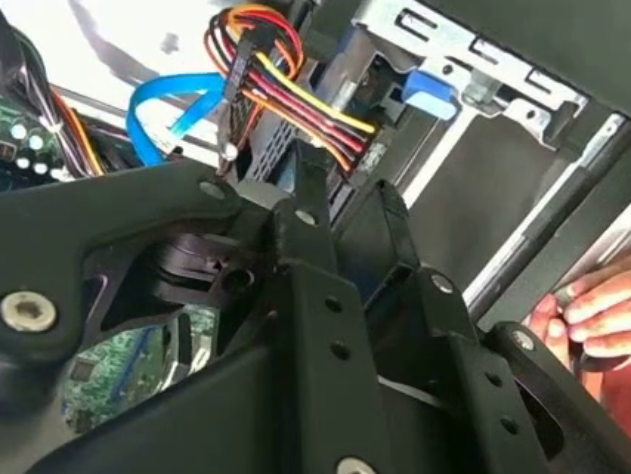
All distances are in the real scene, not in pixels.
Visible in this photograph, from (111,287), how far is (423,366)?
5.8 centimetres

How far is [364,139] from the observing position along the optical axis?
0.189 m

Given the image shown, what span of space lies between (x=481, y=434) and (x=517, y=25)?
0.390 ft

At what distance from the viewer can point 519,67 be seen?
0.173 meters

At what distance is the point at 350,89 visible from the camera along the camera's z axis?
19.1 cm

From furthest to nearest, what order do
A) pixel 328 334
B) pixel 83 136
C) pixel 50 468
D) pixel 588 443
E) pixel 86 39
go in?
pixel 86 39 → pixel 83 136 → pixel 588 443 → pixel 328 334 → pixel 50 468

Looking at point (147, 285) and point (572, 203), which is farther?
point (572, 203)

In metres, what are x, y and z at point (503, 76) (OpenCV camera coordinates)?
(0.056, -0.048, 0.174)

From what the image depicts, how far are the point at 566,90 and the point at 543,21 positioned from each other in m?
0.029

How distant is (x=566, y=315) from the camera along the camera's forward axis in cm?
47.6

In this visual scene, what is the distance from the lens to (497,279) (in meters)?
0.224

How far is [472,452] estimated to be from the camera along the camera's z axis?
0.276 feet

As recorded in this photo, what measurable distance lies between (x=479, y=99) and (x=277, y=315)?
127 mm

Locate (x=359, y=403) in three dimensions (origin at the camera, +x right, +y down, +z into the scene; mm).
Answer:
(6, 22, 77)

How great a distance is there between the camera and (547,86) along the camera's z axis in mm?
179

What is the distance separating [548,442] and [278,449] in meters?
0.067

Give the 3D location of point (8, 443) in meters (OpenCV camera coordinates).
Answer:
(-0.035, 0.024, 0.066)

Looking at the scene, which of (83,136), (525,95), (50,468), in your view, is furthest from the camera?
(83,136)

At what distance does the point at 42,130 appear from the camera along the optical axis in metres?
0.314

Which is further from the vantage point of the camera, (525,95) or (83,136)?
(83,136)

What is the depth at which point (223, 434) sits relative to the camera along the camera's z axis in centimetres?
7.4

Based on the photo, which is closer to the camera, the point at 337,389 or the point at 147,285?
the point at 337,389
